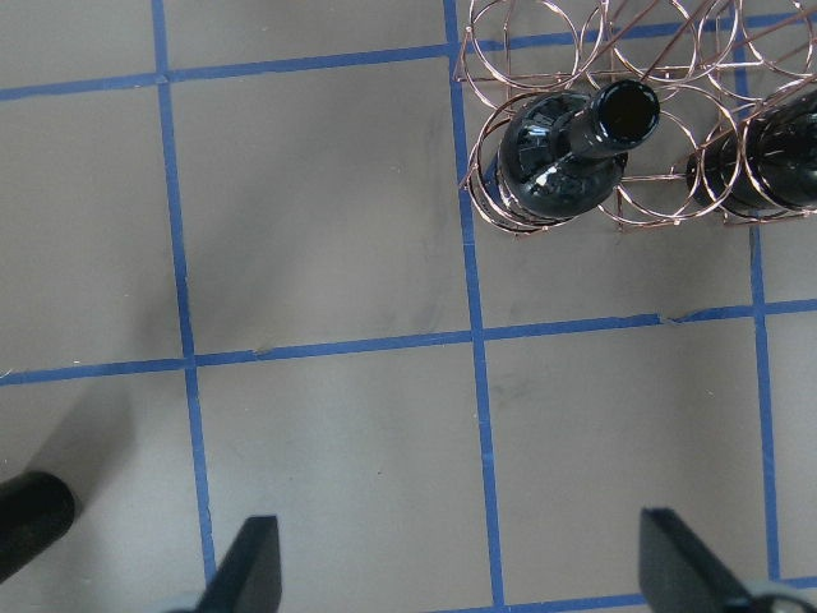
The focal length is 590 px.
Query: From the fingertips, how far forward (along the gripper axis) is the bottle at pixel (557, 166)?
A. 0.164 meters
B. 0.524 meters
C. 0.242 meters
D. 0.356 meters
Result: A. 0.164 meters
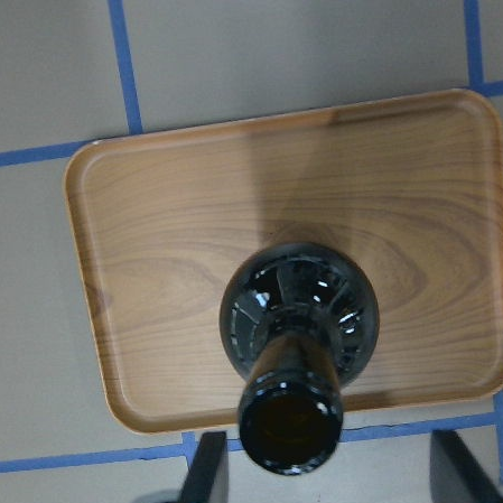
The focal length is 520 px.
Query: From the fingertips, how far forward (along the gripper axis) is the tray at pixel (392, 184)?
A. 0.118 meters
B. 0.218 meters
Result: B. 0.218 meters
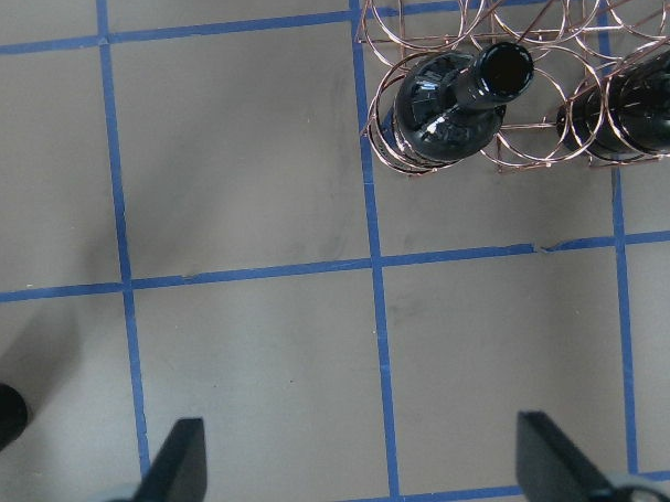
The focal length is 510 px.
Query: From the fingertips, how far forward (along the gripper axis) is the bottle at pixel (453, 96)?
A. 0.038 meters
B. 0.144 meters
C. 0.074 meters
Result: B. 0.144 meters
